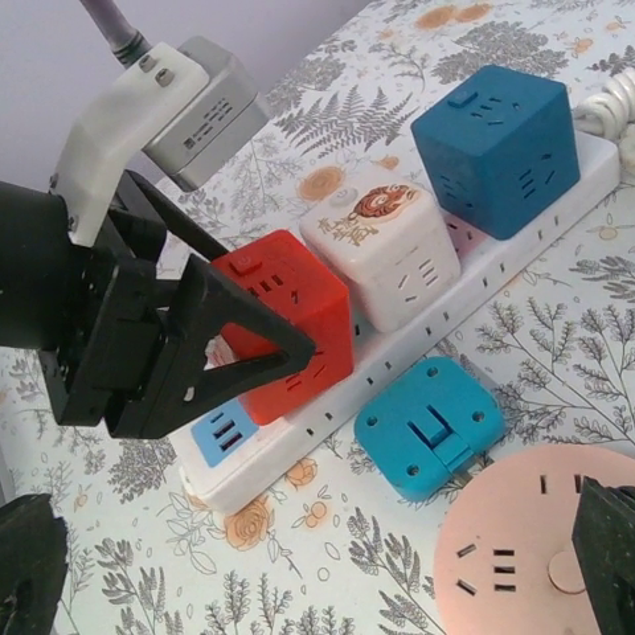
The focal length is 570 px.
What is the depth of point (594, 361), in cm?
27.6
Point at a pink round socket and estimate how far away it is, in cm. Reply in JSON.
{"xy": [524, 557], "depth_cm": 21.1}
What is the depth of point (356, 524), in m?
0.278
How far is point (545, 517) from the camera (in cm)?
21.6
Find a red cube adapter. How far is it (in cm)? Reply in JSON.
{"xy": [279, 271], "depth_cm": 26.1}
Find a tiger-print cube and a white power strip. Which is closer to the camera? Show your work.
Tiger-print cube: pixel (393, 253), depth: about 26.7 cm
White power strip: pixel (479, 283), depth: about 30.9 cm
Compare the depths: 26.7 < 30.9
Closer: tiger-print cube
